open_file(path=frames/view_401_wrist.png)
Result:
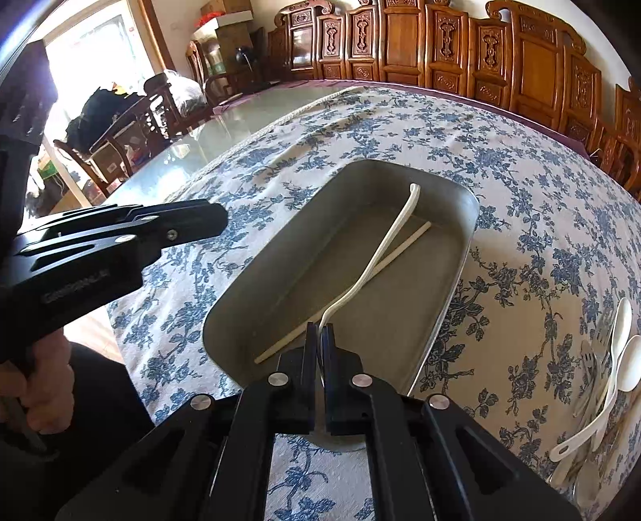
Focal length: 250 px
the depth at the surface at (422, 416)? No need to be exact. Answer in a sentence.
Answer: The surface at (422, 416) sits 65 millimeters from the camera.
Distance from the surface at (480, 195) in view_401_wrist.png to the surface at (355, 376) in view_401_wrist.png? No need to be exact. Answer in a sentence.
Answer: Measured point to point, the surface at (355, 376) in view_401_wrist.png and the surface at (480, 195) in view_401_wrist.png are 266 millimeters apart.
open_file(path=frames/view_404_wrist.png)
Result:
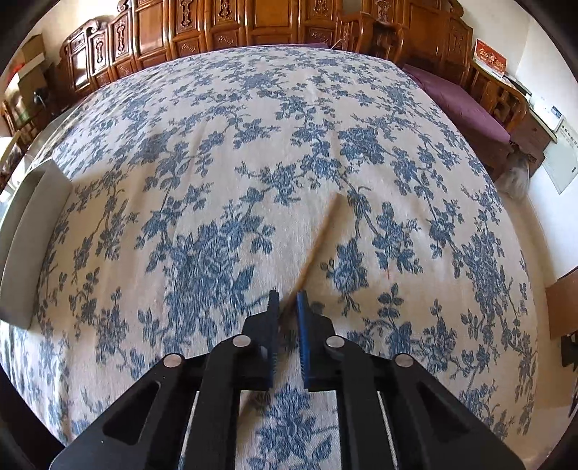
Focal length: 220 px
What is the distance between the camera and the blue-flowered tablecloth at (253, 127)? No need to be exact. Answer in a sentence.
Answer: By my estimate, the blue-flowered tablecloth at (253, 127) is 211 millimeters from the camera.
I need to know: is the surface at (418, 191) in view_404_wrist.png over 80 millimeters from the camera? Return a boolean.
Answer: True
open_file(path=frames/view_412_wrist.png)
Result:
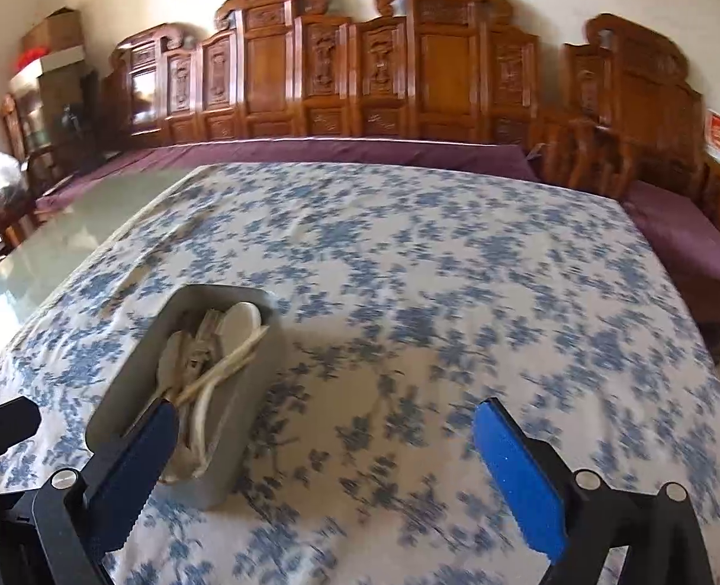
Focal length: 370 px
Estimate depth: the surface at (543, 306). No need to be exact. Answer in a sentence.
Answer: The estimated depth of the surface at (543, 306) from the camera is 400 millimeters.
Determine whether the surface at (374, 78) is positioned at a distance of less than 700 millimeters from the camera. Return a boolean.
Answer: False
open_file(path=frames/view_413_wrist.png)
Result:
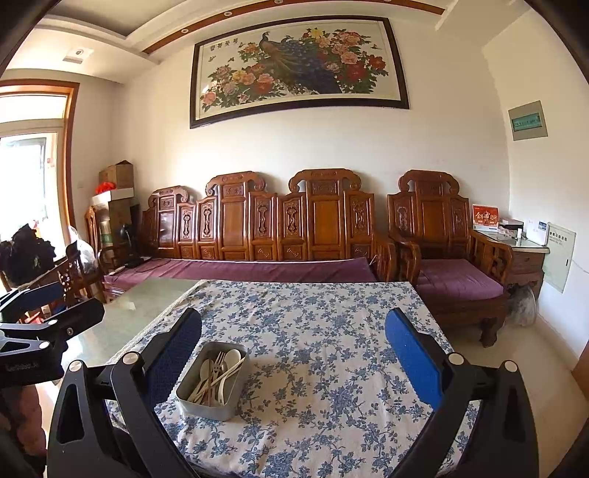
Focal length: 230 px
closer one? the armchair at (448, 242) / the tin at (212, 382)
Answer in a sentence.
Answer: The nearer to the camera, of the armchair at (448, 242) and the tin at (212, 382), is the tin.
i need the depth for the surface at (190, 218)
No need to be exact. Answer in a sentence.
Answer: From the lens, the surface at (190, 218) is about 1802 millimeters away.
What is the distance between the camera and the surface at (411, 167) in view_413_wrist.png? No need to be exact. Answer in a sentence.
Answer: The distance between the lens and the surface at (411, 167) in view_413_wrist.png is 1452 millimeters.
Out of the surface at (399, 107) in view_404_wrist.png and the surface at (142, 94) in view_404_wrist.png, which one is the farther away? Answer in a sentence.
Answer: For the surface at (399, 107) in view_404_wrist.png versus the surface at (142, 94) in view_404_wrist.png, the deeper object is the surface at (142, 94) in view_404_wrist.png.
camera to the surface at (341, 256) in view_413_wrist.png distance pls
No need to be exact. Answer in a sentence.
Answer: The distance from the camera to the surface at (341, 256) in view_413_wrist.png is 1576 millimeters.
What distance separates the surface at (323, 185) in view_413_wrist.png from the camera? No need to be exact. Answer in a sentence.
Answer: The camera sees the surface at (323, 185) in view_413_wrist.png at a depth of 1579 millimeters.
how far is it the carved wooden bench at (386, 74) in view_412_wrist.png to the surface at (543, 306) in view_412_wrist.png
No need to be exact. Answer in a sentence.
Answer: The distance of the carved wooden bench at (386, 74) in view_412_wrist.png from the surface at (543, 306) in view_412_wrist.png is about 1147 millimeters.
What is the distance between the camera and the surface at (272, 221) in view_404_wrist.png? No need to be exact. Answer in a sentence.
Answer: By my estimate, the surface at (272, 221) in view_404_wrist.png is 156 millimeters from the camera.
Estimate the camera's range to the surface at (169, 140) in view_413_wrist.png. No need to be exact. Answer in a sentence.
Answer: By my estimate, the surface at (169, 140) in view_413_wrist.png is 1726 millimeters from the camera.
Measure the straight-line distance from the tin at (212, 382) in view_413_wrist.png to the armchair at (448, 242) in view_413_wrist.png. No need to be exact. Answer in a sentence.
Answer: The distance from the tin at (212, 382) in view_413_wrist.png to the armchair at (448, 242) in view_413_wrist.png is 1690 millimeters.
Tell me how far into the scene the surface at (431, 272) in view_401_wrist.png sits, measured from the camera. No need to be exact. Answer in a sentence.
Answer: The surface at (431, 272) in view_401_wrist.png appears at a camera distance of 189 millimeters.
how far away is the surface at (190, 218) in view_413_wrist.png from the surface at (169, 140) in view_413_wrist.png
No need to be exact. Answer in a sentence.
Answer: The surface at (169, 140) in view_413_wrist.png and the surface at (190, 218) in view_413_wrist.png are 817 millimeters apart.
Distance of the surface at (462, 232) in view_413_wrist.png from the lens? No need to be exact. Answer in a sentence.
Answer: The range from the camera to the surface at (462, 232) in view_413_wrist.png is 1369 millimeters.
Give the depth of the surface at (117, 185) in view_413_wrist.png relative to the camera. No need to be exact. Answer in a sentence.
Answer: Seen from the camera, the surface at (117, 185) in view_413_wrist.png lies at a depth of 1696 millimeters.
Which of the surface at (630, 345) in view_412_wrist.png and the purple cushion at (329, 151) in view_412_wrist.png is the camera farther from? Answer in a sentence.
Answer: Of the surface at (630, 345) in view_412_wrist.png and the purple cushion at (329, 151) in view_412_wrist.png, the one sitting further away is the purple cushion at (329, 151) in view_412_wrist.png.
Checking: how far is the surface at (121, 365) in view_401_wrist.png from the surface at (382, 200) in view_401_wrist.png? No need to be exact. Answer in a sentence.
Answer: The 3D distance between the surface at (121, 365) in view_401_wrist.png and the surface at (382, 200) in view_401_wrist.png comes to 325 millimeters.
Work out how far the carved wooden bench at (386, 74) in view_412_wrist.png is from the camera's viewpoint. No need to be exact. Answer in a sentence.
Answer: From the lens, the carved wooden bench at (386, 74) in view_412_wrist.png is about 1187 millimeters away.
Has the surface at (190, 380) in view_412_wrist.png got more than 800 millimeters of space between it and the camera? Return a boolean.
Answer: False
